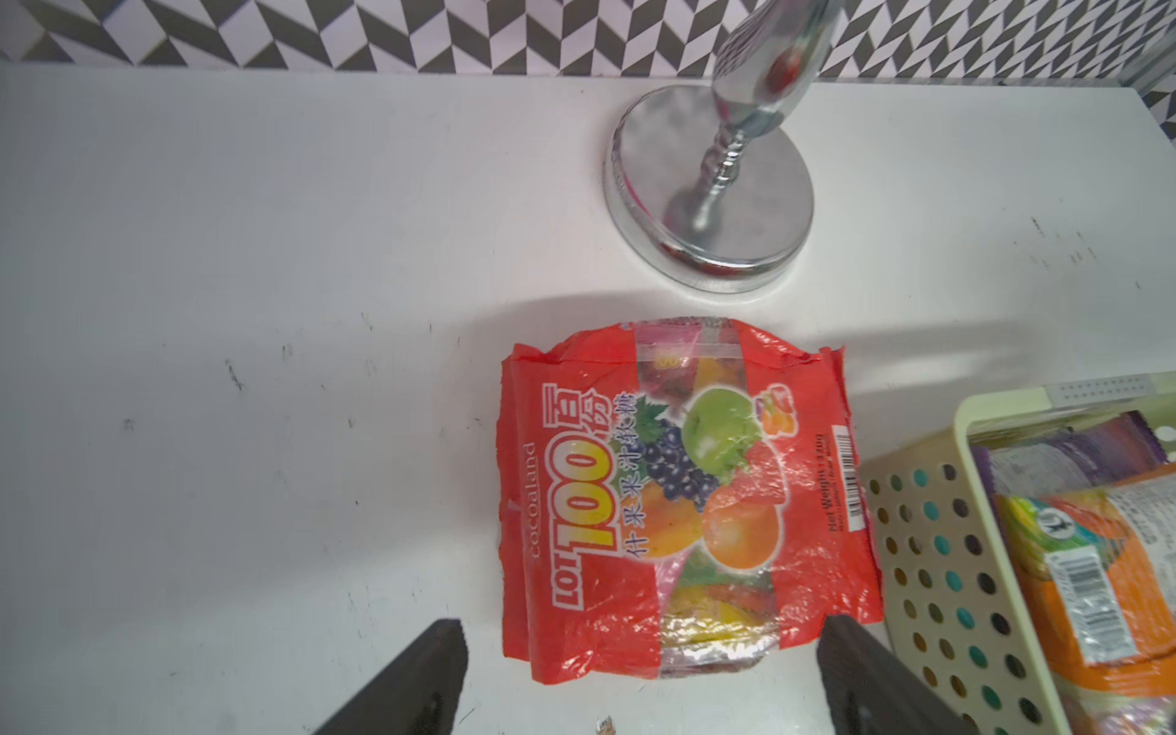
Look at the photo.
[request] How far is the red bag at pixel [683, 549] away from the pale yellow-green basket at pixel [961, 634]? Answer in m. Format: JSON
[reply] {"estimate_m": 0.136}
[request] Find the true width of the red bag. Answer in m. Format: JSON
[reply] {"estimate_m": 0.165}
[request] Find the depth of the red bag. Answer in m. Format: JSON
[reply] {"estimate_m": 0.168}
